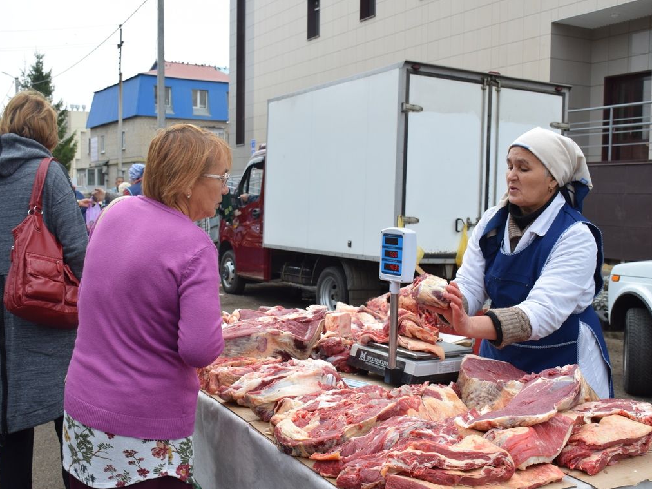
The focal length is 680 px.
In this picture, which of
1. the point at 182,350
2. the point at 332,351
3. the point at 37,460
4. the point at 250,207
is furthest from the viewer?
the point at 250,207

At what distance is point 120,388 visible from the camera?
2.21m

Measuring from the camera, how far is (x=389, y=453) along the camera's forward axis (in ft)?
7.19

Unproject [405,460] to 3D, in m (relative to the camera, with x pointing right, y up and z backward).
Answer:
(0.24, -0.67, -2.10)

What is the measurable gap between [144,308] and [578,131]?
1432cm

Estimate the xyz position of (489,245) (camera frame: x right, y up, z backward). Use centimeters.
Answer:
(79, -1, -327)

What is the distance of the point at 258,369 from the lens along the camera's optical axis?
332 centimetres

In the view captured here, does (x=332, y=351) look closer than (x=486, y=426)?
No

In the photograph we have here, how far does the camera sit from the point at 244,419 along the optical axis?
289 cm

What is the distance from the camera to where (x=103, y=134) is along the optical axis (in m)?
55.8

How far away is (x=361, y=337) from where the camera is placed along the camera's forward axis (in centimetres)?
353

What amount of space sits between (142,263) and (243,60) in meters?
26.9

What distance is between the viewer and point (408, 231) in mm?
2888

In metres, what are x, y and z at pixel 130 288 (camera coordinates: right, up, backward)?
(-0.63, -0.14, -2.18)

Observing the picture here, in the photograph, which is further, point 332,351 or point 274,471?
point 332,351

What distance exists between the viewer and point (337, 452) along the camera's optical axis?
2.32 metres

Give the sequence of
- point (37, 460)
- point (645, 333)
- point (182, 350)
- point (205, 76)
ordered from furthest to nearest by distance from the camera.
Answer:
point (205, 76), point (645, 333), point (37, 460), point (182, 350)

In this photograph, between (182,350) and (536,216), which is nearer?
(182,350)

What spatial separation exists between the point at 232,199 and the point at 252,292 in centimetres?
235

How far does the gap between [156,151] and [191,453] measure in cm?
107

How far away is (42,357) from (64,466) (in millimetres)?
875

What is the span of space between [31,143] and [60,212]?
1.27ft

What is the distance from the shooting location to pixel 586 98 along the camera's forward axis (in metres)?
15.4
